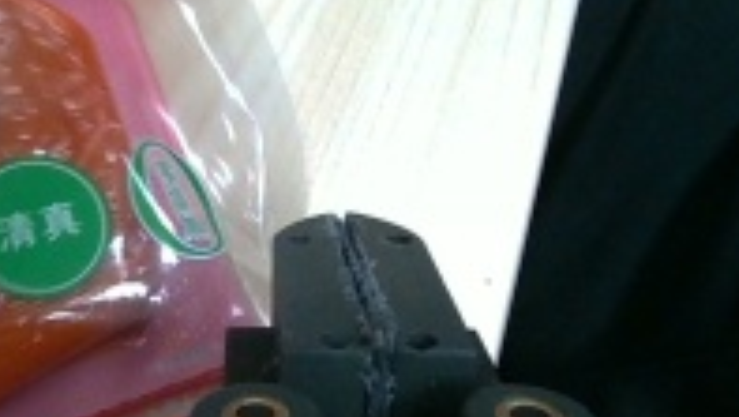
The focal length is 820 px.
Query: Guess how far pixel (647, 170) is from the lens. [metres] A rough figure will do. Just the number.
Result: 0.26
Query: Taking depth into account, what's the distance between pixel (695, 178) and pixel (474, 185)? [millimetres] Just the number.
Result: 140
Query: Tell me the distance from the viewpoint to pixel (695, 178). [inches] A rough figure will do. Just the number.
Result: 10
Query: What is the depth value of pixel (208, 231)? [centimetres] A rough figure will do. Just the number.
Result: 12
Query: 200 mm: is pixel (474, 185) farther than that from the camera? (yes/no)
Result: no
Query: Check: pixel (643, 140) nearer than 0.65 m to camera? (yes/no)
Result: yes
